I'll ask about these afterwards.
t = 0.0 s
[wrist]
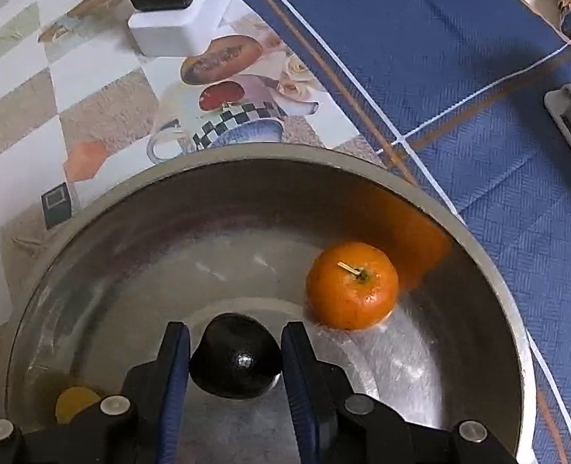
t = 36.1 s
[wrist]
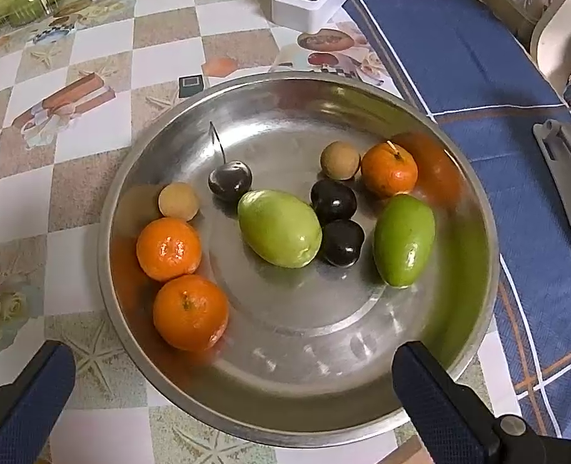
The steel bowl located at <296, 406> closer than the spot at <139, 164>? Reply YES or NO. YES
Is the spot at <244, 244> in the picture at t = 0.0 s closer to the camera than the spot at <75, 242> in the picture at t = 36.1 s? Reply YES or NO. YES
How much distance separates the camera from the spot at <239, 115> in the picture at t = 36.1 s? Around 26.1 cm
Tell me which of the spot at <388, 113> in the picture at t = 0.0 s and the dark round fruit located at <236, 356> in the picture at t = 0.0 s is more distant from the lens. The spot at <388, 113> in the picture at t = 0.0 s
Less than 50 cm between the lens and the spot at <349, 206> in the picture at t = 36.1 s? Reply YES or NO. YES
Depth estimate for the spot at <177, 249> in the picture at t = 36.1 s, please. Around 20.3 cm
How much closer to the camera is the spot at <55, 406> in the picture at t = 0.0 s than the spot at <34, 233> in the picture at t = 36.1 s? 8.9 cm
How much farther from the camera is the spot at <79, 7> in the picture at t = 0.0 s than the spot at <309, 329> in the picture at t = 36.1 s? 4.3 cm
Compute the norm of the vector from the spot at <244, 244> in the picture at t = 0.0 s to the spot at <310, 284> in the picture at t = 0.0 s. Around 4.1 cm
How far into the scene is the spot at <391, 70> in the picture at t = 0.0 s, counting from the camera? Around 20.9 cm
